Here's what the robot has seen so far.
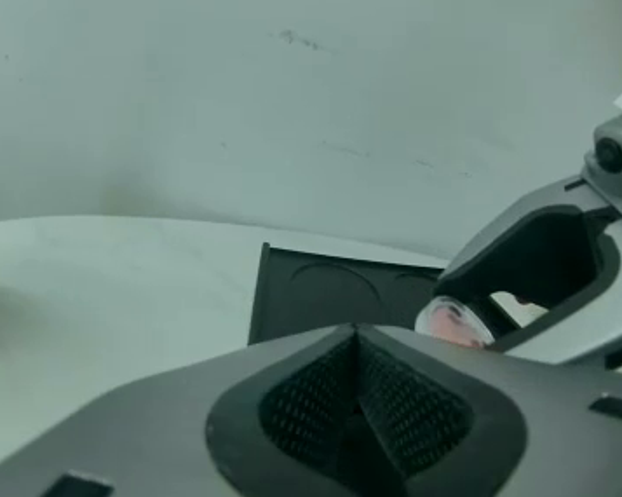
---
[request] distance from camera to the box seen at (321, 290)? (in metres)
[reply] Roughly 0.246m
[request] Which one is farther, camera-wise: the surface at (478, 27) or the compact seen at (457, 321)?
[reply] The surface at (478, 27)
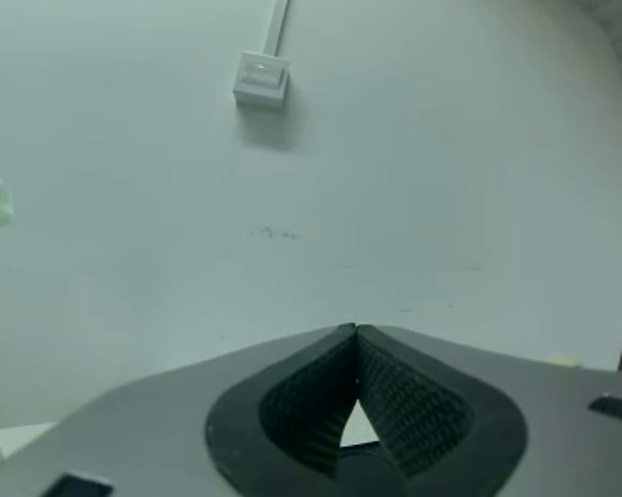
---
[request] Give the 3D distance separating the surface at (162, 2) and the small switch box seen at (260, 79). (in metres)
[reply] Roughly 0.337m
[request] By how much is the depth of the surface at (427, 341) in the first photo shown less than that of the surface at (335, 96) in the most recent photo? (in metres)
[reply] 0.371m
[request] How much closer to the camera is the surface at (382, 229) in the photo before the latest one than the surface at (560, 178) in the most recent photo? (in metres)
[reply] 0.082m
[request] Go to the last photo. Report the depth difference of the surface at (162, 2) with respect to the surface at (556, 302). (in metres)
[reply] Roughly -0.227m
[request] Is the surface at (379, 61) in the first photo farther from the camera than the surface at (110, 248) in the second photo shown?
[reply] Nope
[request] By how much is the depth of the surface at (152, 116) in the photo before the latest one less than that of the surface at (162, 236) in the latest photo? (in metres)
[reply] 0.068m
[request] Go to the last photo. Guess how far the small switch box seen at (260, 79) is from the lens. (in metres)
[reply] Roughly 0.403m
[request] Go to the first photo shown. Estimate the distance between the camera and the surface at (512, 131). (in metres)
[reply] Roughly 0.423m
